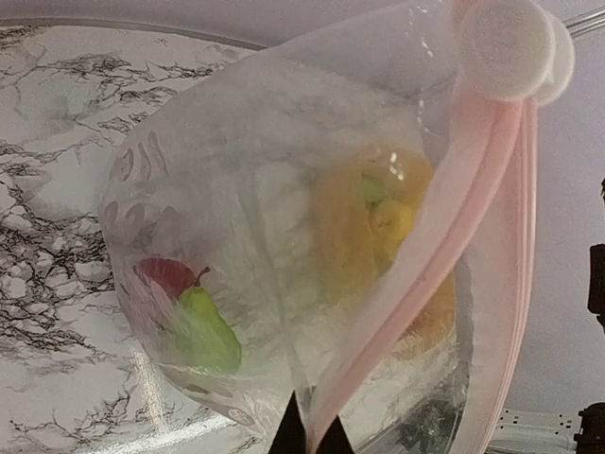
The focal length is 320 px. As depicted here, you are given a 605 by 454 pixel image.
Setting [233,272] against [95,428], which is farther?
[95,428]

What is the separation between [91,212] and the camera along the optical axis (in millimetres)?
295

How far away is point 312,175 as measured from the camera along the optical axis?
0.239 meters

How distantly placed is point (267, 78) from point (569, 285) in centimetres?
69.7

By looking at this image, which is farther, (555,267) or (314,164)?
(555,267)

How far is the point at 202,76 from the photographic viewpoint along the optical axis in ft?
1.325

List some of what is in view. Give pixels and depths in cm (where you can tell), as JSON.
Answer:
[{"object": "green pear-like fruit", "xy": [208, 331], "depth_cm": 18.9}, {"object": "red fruit", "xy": [165, 276], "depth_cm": 19.6}, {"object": "pink zipper strip", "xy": [444, 246]}]

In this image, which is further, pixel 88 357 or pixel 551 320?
pixel 551 320

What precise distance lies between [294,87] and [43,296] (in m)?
0.329

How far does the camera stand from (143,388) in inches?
11.63

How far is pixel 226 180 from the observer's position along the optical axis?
0.230 metres

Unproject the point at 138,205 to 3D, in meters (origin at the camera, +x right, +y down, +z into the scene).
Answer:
(-0.123, -0.020, 0.208)

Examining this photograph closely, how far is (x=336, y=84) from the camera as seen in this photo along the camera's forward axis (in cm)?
27.7

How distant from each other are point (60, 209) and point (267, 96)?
250 millimetres

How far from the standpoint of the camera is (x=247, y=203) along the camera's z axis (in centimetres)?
22.9

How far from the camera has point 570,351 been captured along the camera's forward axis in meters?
0.520

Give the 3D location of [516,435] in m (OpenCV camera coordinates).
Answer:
(0.365, 0.354, 0.400)

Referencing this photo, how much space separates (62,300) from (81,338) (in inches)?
1.75
